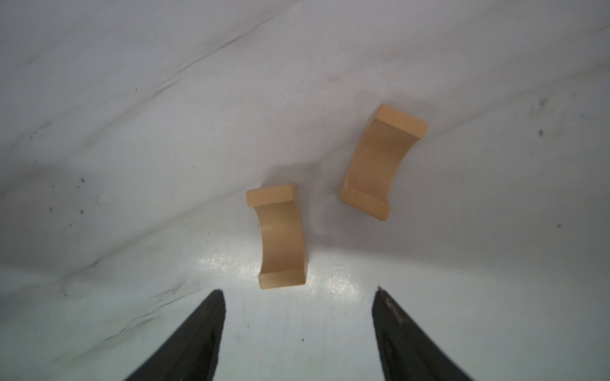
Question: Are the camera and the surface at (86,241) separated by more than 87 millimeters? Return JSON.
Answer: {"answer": true}

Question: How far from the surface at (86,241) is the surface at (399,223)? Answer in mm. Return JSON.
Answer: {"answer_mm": 254}

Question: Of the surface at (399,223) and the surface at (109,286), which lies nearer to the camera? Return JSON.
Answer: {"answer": "surface at (399,223)"}

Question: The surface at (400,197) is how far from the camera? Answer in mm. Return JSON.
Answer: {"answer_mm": 153}

